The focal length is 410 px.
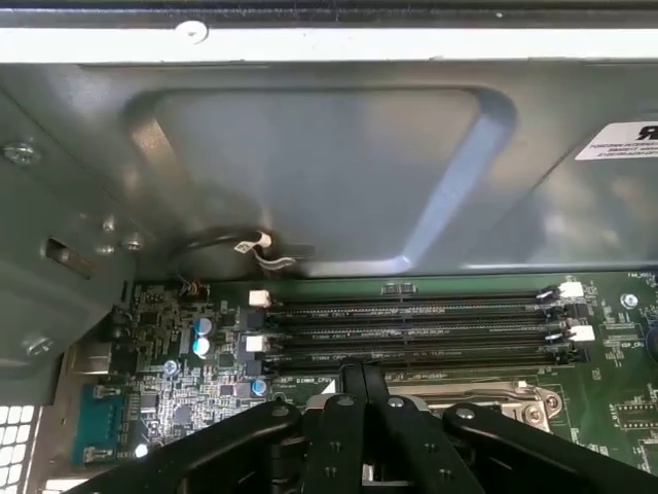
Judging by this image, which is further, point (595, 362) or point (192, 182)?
point (595, 362)

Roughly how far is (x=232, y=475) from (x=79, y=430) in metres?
0.110

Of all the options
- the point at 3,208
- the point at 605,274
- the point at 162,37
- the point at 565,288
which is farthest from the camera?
the point at 605,274

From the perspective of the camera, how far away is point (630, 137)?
104mm

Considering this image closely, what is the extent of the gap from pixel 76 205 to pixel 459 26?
113 millimetres

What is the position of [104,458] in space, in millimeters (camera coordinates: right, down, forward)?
(-95, 87, 170)

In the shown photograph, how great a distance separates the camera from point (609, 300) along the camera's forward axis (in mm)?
206

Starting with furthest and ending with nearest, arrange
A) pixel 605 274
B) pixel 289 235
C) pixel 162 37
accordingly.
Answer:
pixel 605 274 > pixel 289 235 > pixel 162 37

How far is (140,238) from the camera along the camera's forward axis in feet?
0.493

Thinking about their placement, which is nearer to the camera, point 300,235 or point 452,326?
point 300,235

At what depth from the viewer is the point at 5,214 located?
9.7cm

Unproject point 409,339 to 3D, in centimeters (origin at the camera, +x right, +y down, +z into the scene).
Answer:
(3.8, 4.2, 19.4)

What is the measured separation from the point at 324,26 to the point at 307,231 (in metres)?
0.102

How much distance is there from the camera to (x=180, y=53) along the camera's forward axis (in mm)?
62

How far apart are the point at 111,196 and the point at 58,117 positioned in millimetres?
36

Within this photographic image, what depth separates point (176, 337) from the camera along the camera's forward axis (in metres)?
0.192

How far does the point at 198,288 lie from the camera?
0.623ft

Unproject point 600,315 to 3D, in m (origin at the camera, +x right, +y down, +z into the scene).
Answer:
(0.136, 0.032, 0.203)

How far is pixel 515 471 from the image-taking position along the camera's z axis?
0.311 feet

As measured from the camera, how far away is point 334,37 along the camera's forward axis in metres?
0.064

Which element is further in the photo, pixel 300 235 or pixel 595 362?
pixel 595 362

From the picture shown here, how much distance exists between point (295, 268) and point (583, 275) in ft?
0.488

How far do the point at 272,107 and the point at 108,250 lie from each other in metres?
0.087
